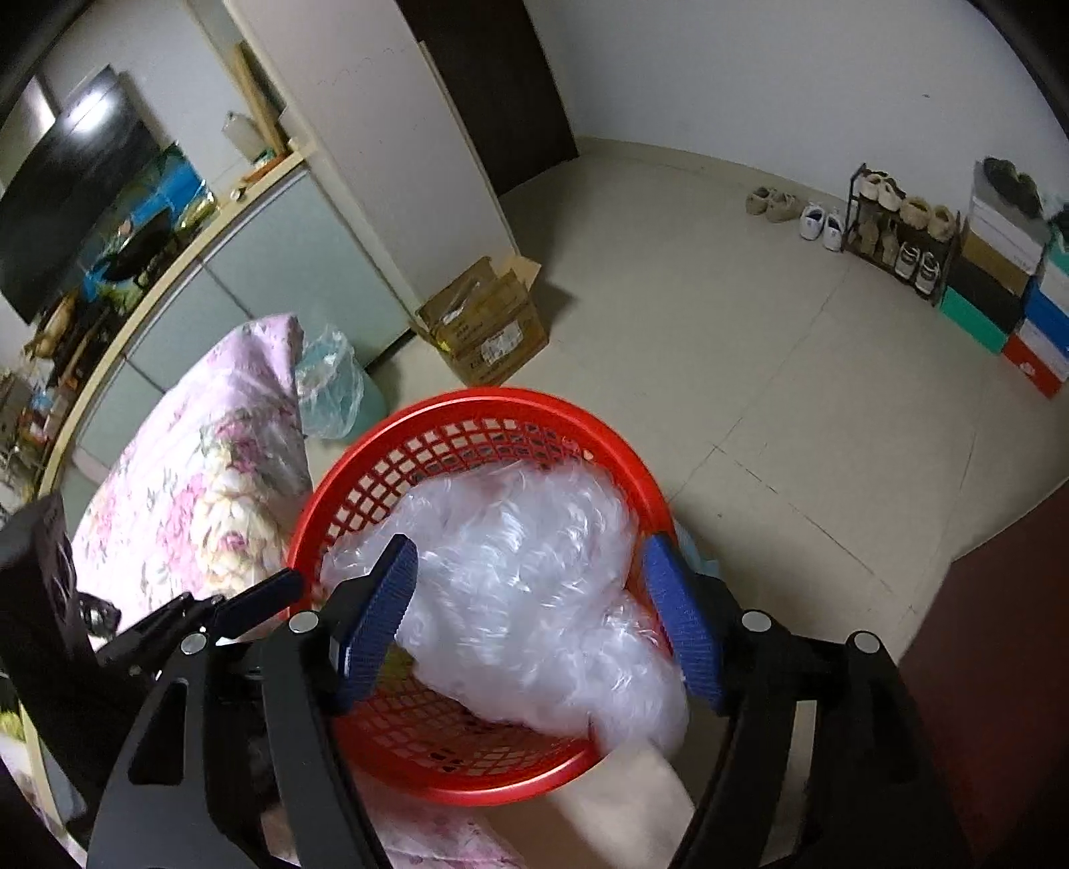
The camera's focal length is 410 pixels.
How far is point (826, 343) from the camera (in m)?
0.873
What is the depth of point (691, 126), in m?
1.305
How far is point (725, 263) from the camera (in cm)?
112.3
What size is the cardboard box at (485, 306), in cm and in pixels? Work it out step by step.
True size ≈ 30.1 cm
Edges: (459, 276), (530, 358)
Size in the image = √((530 − 459)² + (358 − 276)²) = 108 px
